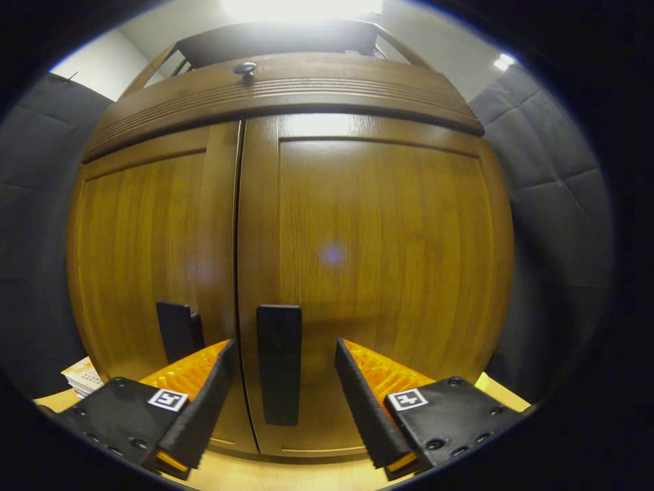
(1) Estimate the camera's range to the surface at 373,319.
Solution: Around 167 millimetres.
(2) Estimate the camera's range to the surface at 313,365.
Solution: Around 163 millimetres.
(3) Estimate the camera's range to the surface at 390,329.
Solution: Around 168 millimetres.
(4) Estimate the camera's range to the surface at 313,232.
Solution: Around 166 millimetres.
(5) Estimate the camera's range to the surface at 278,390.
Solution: Around 141 millimetres.
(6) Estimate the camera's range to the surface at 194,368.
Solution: Around 87 millimetres.
